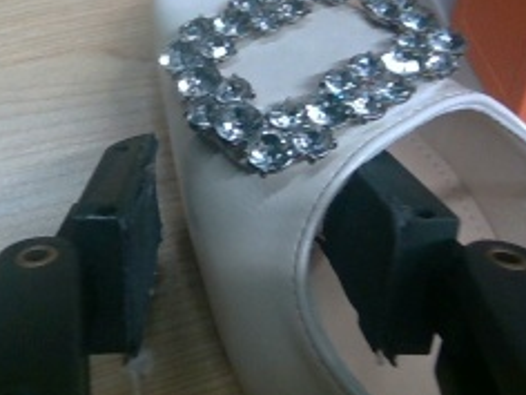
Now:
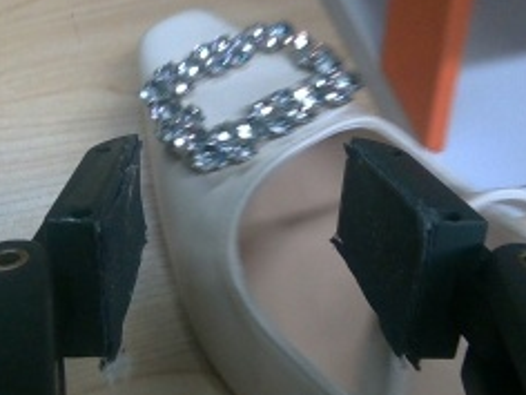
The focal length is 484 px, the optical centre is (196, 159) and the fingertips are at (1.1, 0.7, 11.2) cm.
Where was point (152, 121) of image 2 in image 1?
[178, 98]
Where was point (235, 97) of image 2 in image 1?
[294, 64]
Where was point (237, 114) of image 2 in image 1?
[301, 89]
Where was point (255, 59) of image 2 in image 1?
[314, 12]
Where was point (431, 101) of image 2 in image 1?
out of view
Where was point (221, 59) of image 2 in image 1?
[270, 12]
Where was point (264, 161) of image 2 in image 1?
[346, 154]
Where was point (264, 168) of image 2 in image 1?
[347, 163]
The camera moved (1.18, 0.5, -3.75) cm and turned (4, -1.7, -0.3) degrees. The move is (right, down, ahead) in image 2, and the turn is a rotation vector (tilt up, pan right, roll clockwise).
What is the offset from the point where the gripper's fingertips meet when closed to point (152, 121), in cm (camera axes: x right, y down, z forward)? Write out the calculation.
In image 1: (178, 98)
Lens distortion: small
Corrected for the turn = (178, 98) rotated by (-4, 1.7, 0.3) degrees = (193, 132)
Disparity in x = 193 − 152 = 41 px
Pixels from centre = 193 − 196 = -3 px
Depth = (focal length × move right − pixels from centre × move ahead) ÷ disparity = (484 × 1.18 − (-3) × (-3.75)) ÷ 41 = (571.12 − 11.25) ÷ 41 = 559.87 ÷ 41 = 13.7 cm
Right of the camera = (x − centre x) × depth ÷ focal length = (152 − 196) × 13.7 ÷ 484 = -1.2 cm
Down from the camera = (y − centre y) × depth ÷ focal length = (121 − 159) × 13.7 ÷ 484 = -1.1 cm
From the fingertips = (right, down, depth) − fingertips = (-1.2, -1.1, 13.7) − (1.1, 0.7, 11.2) = (-2.3, -1.8, 2.5) cm
Would the fingertips close on that exact spot? no
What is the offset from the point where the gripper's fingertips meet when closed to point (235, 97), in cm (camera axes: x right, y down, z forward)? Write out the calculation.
In image 1: (294, 64)
Lens distortion: small
Corrected for the turn = (294, 64) rotated by (-4, 1.7, 0.3) degrees = (308, 99)
Disparity in x = 308 − 235 = 73 px
Pixels from centre = 308 − 196 = 112 px
Depth = (focal length × move right − pixels from centre × move ahead) ÷ disparity = (484 × 1.18 − 112 × (-3.75)) ÷ 73 = (571.12 − (-420)) ÷ 73 = 991.12 ÷ 73 = 13.6 cm
Right of the camera = (x − centre x) × depth ÷ focal length = (235 − 196) × 13.6 ÷ 484 = 1.1 cm
Down from the camera = (y − centre y) × depth ÷ focal length = (97 − 159) × 13.6 ÷ 484 = -1.7 cm
From the fingertips = (right, down, depth) − fingertips = (1.1, -1.7, 13.6) − (1.1, 0.7, 11.2) = (0.0, -2.4, 2.4) cm
Would the fingertips close on that exact spot? no
